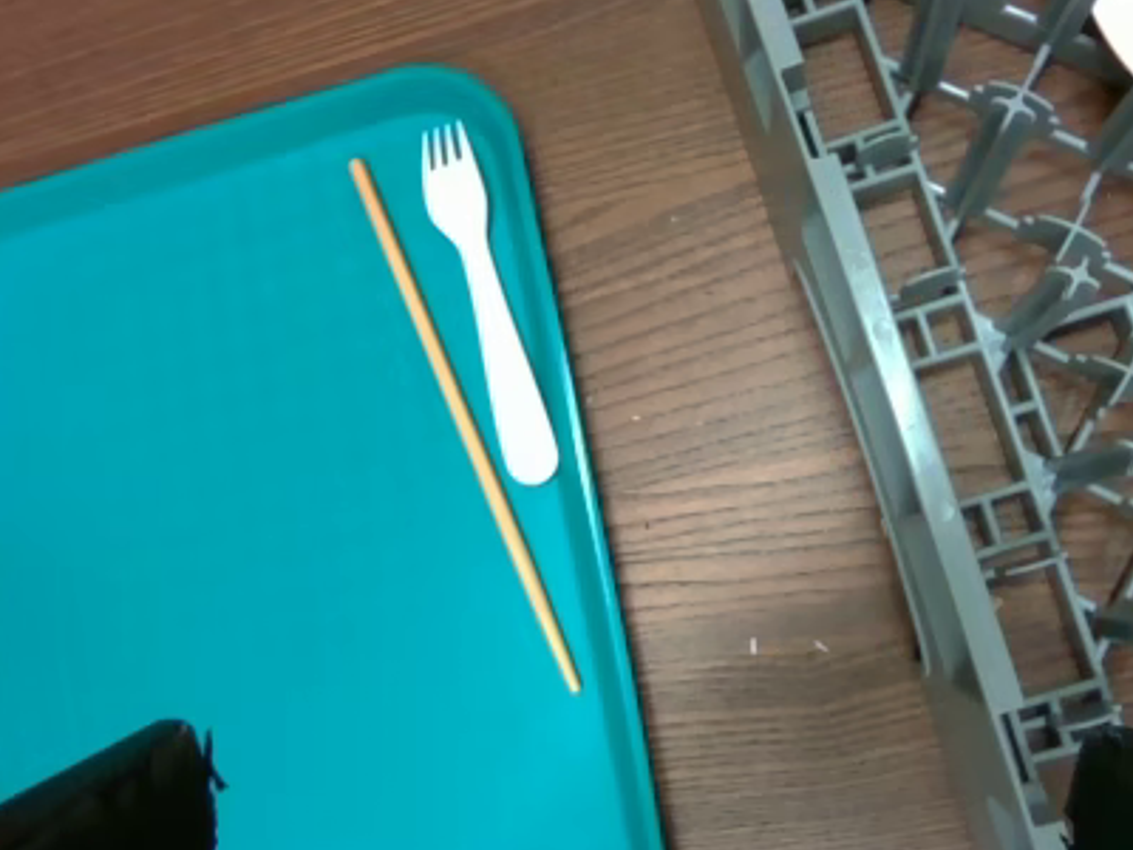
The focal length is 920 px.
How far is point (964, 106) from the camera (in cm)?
35.4
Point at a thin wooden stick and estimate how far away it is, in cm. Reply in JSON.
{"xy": [361, 174], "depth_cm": 39.6}
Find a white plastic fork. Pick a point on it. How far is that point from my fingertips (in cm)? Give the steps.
Where the fingertips would meet: at (638, 776), depth ≈ 9.5 cm
White plastic fork: at (451, 162), depth ≈ 38.4 cm
Forward = object depth - fingertip depth = 38.4 - 9.5 = 28.9 cm
Right of the fingertips ≈ -7.9 cm
Down from the fingertips ≈ -15.0 cm
Total distance = √(forward² + right² + down²) = √(28.9² + (-7.9)² + (-15.0)²) = 33.5 cm
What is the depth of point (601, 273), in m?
0.376
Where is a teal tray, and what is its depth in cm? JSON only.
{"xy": [205, 536], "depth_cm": 39.2}
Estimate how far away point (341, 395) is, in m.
0.388
